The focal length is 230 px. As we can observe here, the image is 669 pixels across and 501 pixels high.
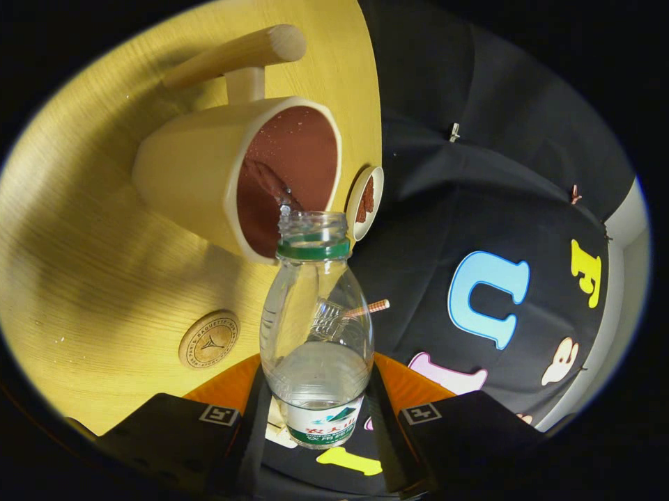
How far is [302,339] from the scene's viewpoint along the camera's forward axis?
90 mm

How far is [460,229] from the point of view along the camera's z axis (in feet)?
2.315

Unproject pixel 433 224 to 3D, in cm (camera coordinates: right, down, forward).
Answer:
(34.1, -10.5, 72.8)

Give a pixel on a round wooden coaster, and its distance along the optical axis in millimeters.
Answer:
(209, 339), 211 millimeters

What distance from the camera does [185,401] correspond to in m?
0.058

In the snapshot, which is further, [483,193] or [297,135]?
[483,193]

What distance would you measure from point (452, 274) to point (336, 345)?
0.672 meters

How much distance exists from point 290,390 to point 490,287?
29.40 inches

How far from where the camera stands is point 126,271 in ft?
0.359

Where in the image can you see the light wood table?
(77, 250)

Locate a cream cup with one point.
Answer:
(203, 170)

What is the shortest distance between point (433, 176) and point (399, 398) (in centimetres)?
91.2

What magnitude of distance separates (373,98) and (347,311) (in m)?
0.559

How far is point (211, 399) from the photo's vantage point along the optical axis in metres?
0.070

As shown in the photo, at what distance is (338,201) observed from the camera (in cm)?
42.9

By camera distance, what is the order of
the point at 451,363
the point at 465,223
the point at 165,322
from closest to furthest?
the point at 165,322
the point at 451,363
the point at 465,223

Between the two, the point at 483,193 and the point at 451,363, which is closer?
the point at 451,363

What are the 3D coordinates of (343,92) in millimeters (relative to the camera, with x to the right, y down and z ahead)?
(21, -301, 289)

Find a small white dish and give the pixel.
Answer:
(366, 201)

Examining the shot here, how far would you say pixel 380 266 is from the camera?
0.696 m

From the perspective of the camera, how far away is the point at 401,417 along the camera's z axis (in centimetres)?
6.1

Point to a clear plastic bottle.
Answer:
(318, 327)
